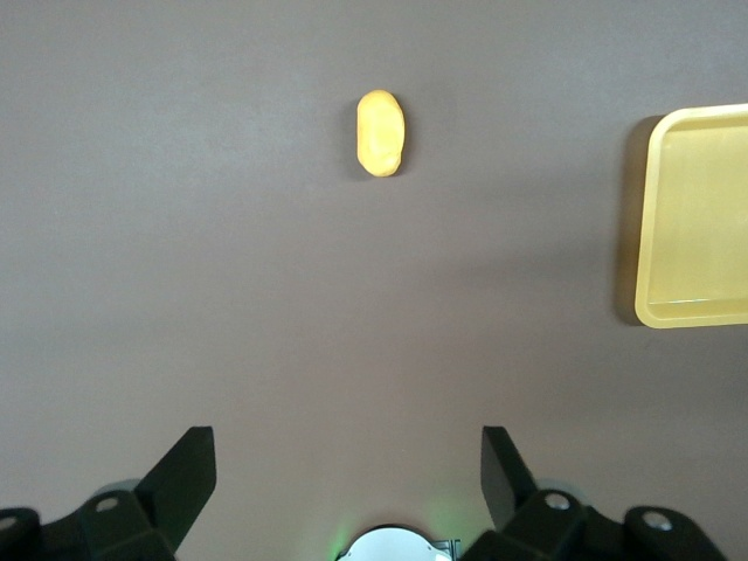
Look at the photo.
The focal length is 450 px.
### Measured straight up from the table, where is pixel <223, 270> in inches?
~0.0 inches

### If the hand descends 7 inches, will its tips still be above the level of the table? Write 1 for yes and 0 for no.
1

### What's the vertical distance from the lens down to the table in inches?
~22.1 inches

